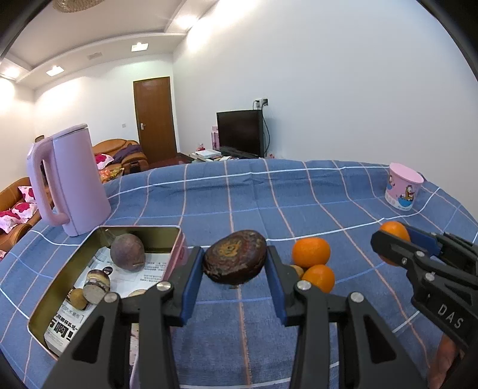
For it to be horizontally centred in the picture, the pink kettle would have to travel to the right.
the pink kettle is the destination; in depth from the camera, the blue checked cloth @ (x=234, y=342) goes farther
The pink kettle, compared to the dark brown wrinkled fruit @ (x=234, y=259), appears on the left side in the image.
toward the dark brown wrinkled fruit @ (x=234, y=259), the camera-relative depth direction for the pink kettle: closer
If the blue checked cloth @ (x=234, y=342) were picked up and set down at the pink kettle, it would have traveled across the image to the left.
The vertical direction in the picture that takes the blue checked cloth @ (x=234, y=342) to the pink kettle is up.
In this shot, the vertical image direction of the blue checked cloth @ (x=234, y=342) with respect to the dark brown wrinkled fruit @ (x=234, y=259) is down.
